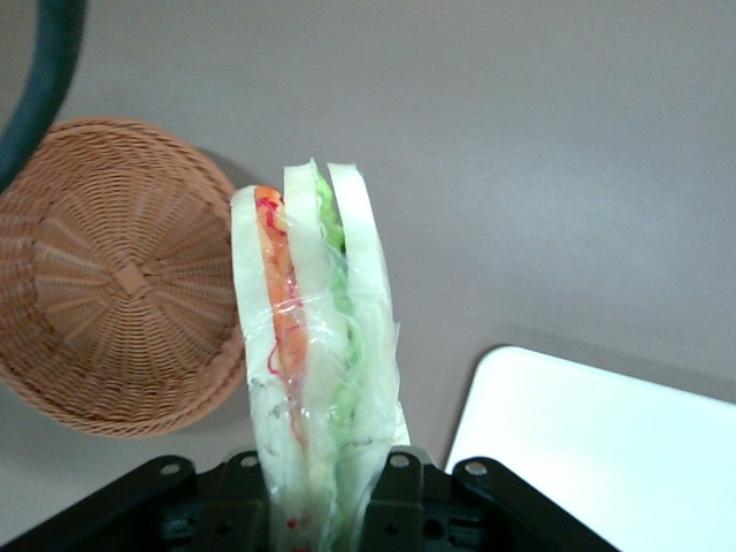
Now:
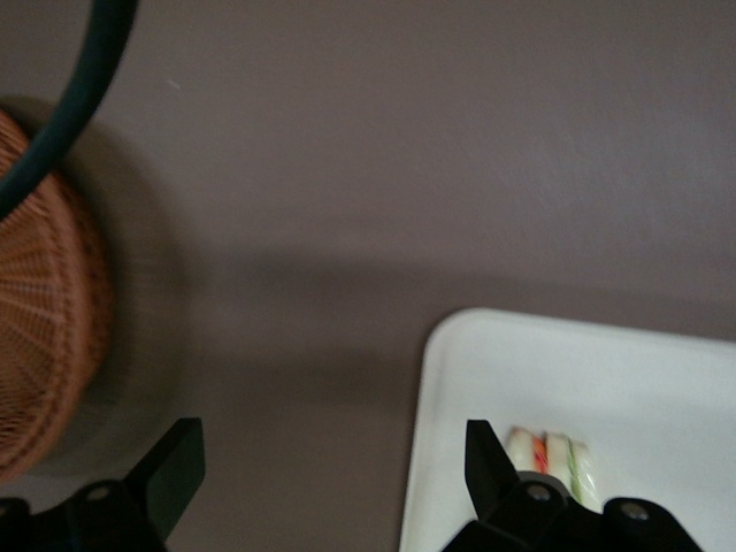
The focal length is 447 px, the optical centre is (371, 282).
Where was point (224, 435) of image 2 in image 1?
hidden
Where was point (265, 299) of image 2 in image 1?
hidden
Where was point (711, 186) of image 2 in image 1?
[653, 296]
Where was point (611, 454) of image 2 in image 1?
[576, 444]
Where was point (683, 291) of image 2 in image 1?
[630, 352]
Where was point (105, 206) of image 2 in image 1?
hidden
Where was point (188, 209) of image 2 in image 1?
hidden
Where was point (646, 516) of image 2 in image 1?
on the gripper
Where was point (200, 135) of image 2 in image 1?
hidden
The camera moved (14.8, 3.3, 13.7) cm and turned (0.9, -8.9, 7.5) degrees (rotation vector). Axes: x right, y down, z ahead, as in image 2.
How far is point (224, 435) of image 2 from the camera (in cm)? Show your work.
Same point in image 1: hidden, so can't triangulate
Depth by eye: about 32.5 cm
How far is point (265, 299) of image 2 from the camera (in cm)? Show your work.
Same point in image 1: hidden, so can't triangulate
Depth by eye: about 30.4 cm
